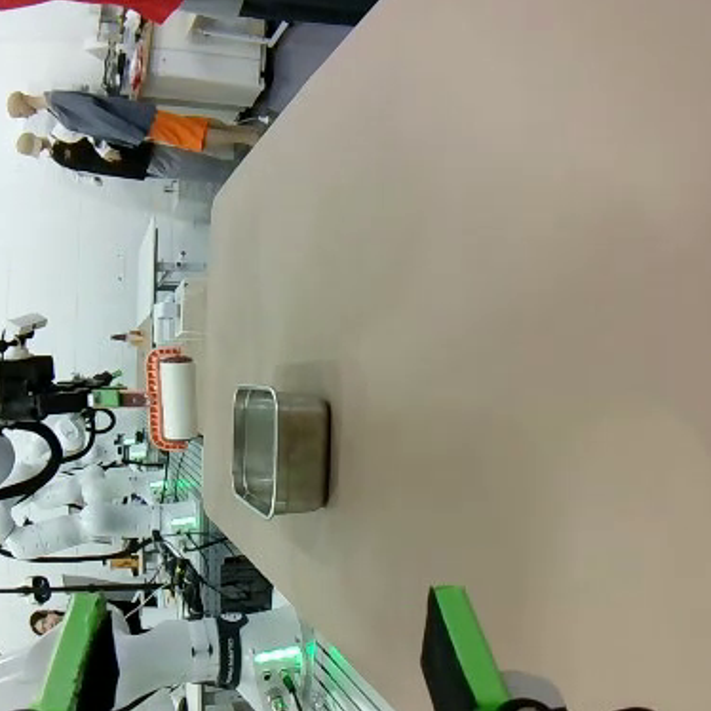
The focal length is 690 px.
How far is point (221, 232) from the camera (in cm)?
114.8
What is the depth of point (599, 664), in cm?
29.7
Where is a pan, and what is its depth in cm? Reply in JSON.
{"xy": [280, 447], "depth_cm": 62.2}
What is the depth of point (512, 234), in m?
0.37
